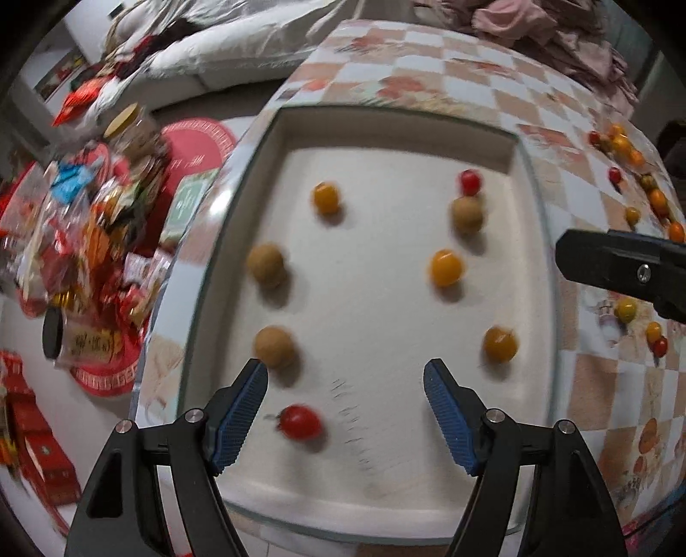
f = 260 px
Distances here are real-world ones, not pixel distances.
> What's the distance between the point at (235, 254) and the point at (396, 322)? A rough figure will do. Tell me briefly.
They're about 0.11 metres apart.
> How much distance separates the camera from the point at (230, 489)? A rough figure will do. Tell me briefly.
I'd estimate 0.12 metres.
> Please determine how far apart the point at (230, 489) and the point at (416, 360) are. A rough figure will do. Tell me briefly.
0.14 metres
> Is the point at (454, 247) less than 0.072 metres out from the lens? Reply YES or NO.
NO
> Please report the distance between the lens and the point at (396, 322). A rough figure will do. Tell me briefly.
That's 0.15 metres.
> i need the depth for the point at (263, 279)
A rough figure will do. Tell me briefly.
About 0.15 metres.
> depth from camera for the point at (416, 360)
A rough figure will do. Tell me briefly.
It's about 0.15 metres away.
